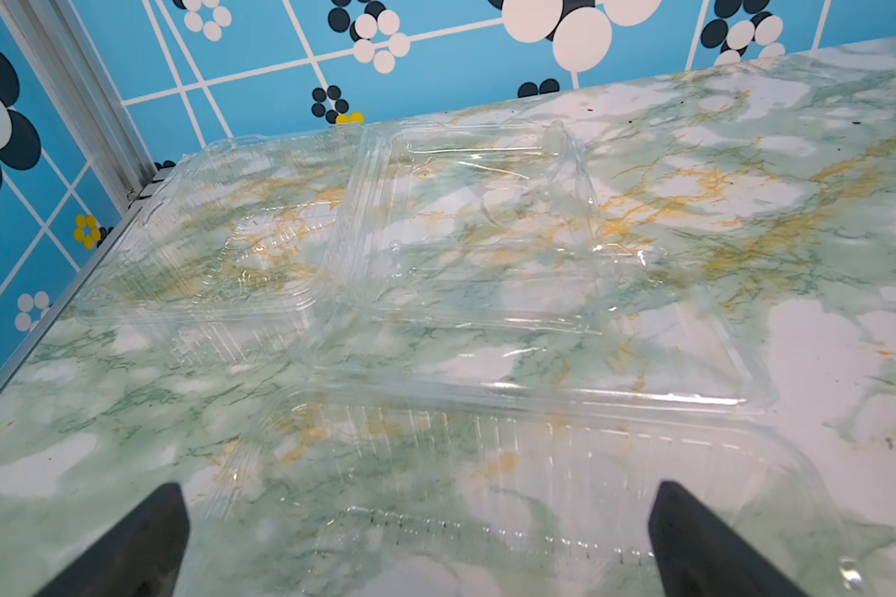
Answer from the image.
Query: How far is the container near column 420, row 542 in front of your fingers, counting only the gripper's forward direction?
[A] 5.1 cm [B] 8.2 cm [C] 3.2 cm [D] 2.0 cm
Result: [A]
